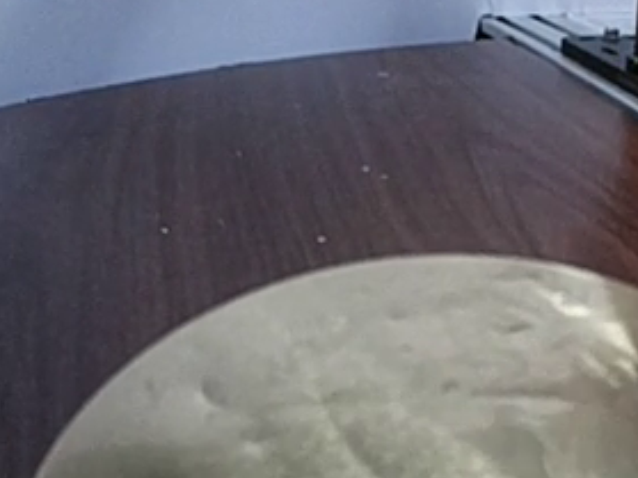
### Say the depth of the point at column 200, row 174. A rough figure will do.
That's 33 centimetres.

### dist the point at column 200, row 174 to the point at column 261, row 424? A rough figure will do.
approx 26 centimetres

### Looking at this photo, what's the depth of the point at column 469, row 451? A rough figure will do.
Its depth is about 7 centimetres.

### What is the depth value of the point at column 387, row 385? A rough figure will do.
8 centimetres, roughly.

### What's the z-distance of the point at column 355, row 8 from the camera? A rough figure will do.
54 centimetres.

